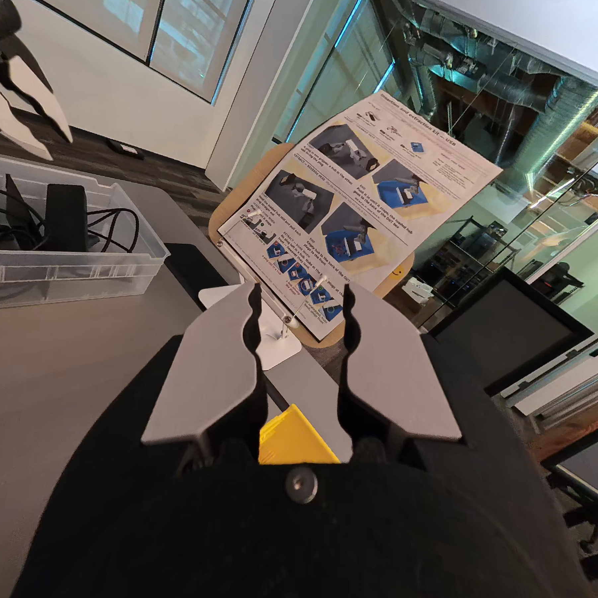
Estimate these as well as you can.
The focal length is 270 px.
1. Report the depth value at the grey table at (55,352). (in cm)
34.3 centimeters
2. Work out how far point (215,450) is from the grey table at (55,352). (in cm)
39.8 centimeters
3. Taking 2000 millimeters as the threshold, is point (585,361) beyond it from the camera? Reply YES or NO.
YES
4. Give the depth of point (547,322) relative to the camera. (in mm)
645 millimeters
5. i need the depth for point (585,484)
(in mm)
553 millimeters
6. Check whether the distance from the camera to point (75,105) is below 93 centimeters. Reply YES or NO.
NO
